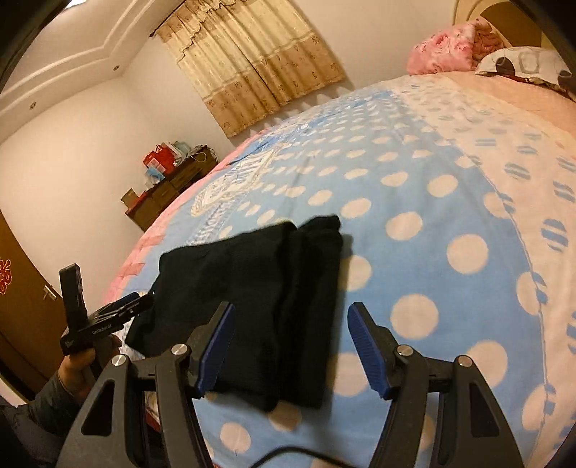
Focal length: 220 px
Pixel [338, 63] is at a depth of 1.544 m.
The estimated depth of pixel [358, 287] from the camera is 0.154 m.
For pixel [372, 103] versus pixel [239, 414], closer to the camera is pixel [239, 414].
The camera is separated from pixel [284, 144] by 0.639 m.
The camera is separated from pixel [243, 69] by 1.711 m.
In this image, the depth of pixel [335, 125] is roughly 0.507 m.
